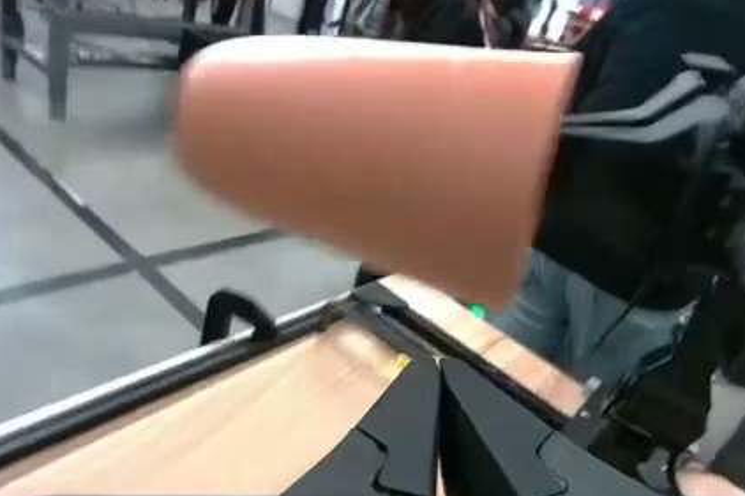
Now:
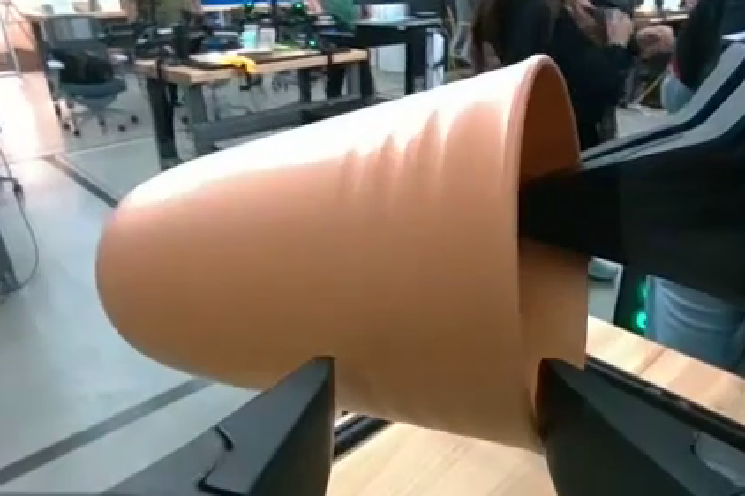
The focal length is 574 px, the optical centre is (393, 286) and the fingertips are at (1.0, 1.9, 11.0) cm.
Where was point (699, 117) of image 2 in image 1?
[646, 120]
